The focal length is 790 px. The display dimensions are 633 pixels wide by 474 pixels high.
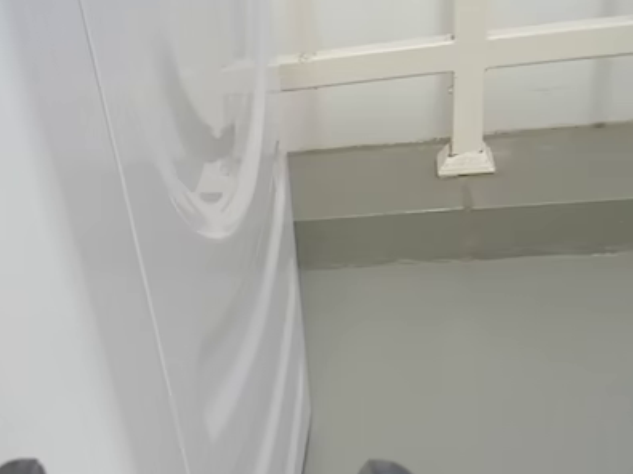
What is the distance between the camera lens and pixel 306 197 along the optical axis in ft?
3.254

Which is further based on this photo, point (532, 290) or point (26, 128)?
point (532, 290)

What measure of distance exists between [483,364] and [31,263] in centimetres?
64.7

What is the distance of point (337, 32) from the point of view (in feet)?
3.243

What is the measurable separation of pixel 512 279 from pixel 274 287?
487 mm

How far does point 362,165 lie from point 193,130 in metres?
0.718

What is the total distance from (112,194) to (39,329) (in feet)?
0.168

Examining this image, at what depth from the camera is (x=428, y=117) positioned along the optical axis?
1051 millimetres

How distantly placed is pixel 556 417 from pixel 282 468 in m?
0.305

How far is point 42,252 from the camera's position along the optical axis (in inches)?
8.87

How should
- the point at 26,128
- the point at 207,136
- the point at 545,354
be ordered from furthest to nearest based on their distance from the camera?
the point at 545,354, the point at 207,136, the point at 26,128

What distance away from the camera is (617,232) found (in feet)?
3.137

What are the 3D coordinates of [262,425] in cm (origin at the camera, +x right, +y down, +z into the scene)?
(-3.3, 11.7, 48.4)

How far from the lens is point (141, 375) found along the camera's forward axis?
0.277 meters

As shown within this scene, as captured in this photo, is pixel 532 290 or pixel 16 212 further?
pixel 532 290

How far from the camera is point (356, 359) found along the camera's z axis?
833mm

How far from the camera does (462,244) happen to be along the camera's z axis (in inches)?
37.98

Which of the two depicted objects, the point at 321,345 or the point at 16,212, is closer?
the point at 16,212

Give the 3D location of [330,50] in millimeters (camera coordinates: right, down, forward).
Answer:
(12, -218, 989)

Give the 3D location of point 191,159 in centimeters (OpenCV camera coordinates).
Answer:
(-5.5, -3.4, 35.0)

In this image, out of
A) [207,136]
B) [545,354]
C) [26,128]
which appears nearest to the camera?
[26,128]

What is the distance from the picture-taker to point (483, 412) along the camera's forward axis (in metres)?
0.752

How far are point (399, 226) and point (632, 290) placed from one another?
25.6 centimetres
